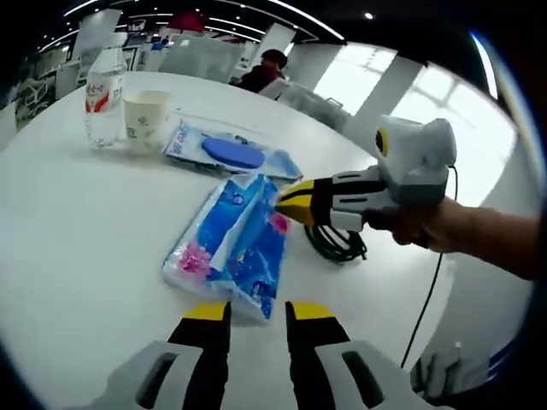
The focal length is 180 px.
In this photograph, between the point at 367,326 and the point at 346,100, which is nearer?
the point at 367,326

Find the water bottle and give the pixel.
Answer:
(103, 96)

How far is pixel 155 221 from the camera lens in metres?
0.16

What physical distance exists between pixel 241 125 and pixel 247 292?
14.81 inches

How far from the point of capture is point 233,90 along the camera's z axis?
25.79 inches

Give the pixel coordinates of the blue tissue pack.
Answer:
(232,244)

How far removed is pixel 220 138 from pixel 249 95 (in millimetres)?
554

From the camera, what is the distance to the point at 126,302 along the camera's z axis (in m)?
0.10

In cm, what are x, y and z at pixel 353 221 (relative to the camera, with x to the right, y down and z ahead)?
(8.1, 0.6, 15.4)

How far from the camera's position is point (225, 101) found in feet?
1.61

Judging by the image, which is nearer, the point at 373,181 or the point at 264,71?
the point at 373,181

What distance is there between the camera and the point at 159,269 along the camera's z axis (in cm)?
13.5

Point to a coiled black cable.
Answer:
(336, 243)

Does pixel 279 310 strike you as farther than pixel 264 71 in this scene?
No

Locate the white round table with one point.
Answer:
(76, 221)

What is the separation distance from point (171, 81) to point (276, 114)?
45.5cm

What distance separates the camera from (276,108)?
65.3 centimetres

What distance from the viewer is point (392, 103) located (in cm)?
191.1

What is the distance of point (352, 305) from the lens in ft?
0.62

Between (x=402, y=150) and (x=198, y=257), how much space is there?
19.0 cm

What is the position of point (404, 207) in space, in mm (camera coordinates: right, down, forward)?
(121, -7, 124)
